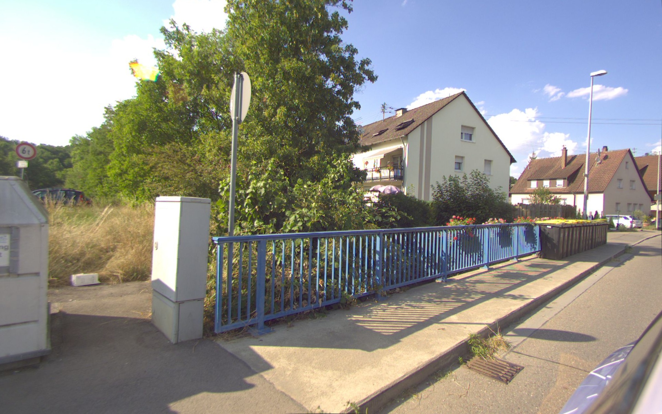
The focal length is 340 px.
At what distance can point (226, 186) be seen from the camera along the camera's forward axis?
5657 millimetres

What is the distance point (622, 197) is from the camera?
1674 inches

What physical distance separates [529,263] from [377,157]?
19767 mm

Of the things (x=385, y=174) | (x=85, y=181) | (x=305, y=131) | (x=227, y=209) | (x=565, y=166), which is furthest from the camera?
(x=85, y=181)

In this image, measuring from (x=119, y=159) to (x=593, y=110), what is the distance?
80.0 ft

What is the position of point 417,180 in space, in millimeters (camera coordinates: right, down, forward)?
(7307, -1708, 27547)

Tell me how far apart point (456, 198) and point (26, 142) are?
64.5 ft

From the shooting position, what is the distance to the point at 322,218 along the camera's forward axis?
513 cm

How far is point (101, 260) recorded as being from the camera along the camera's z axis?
21.8 ft

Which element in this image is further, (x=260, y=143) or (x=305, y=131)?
(x=305, y=131)

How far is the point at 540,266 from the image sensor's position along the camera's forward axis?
821 centimetres

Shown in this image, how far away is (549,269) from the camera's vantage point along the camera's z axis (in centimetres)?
794

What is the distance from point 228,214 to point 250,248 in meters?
1.30

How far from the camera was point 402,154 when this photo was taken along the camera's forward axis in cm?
2988

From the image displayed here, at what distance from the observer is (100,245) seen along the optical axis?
7130 millimetres

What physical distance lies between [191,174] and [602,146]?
53.3 metres

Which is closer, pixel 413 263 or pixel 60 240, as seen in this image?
pixel 60 240

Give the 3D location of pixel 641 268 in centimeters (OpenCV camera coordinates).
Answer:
(845, 169, 917)

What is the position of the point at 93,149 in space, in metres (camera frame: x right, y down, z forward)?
(-42.31, -9.33, 62.07)

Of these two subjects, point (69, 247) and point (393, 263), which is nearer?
point (69, 247)

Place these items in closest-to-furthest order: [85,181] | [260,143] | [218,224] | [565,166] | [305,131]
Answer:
[218,224] → [260,143] → [305,131] → [565,166] → [85,181]

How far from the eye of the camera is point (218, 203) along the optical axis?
5.68 m

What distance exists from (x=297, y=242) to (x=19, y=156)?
495 inches
